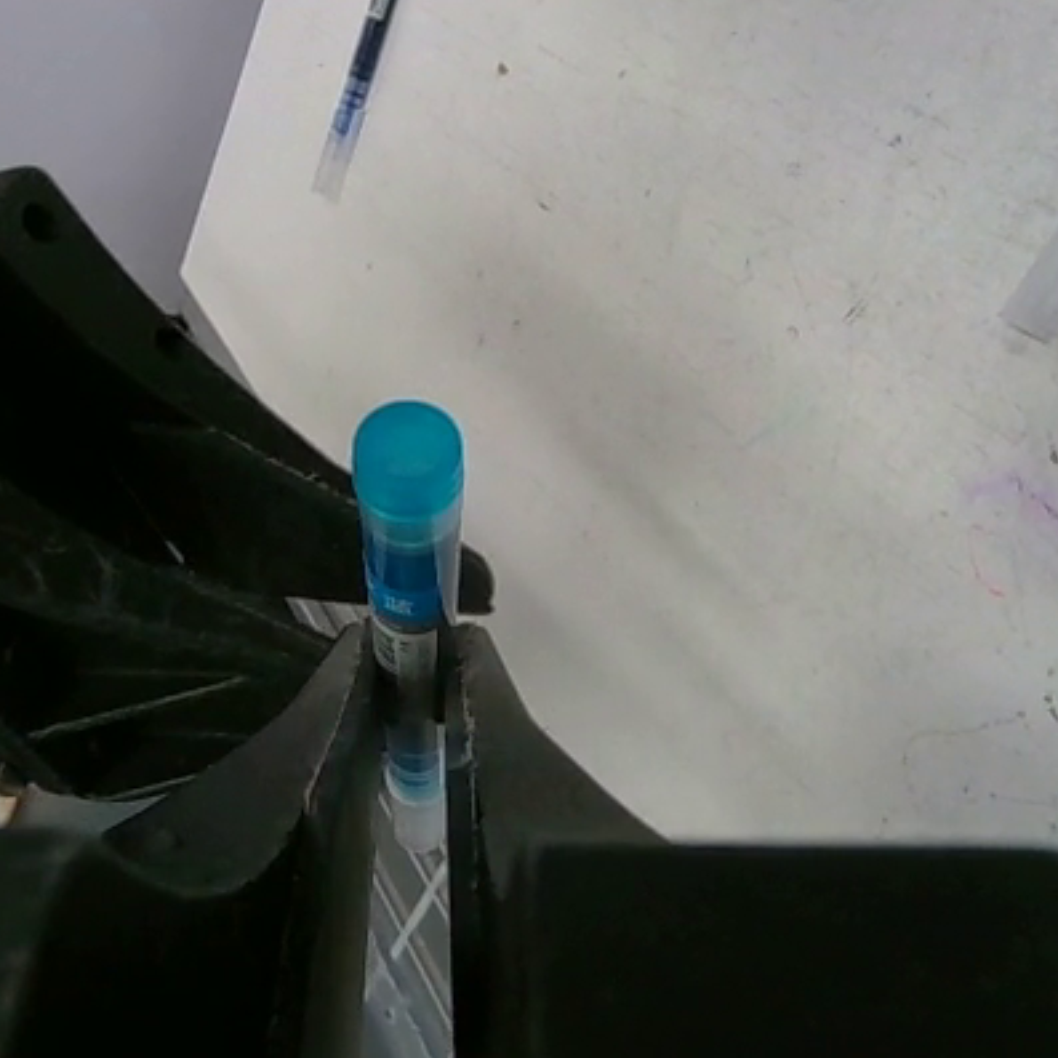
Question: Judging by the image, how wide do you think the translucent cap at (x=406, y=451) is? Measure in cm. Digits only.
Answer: 1.0

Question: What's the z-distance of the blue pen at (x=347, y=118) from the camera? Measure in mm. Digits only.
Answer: 504

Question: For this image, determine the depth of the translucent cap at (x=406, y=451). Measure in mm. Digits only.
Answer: 93

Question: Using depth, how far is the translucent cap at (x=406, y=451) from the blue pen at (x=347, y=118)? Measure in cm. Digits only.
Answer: 45.7

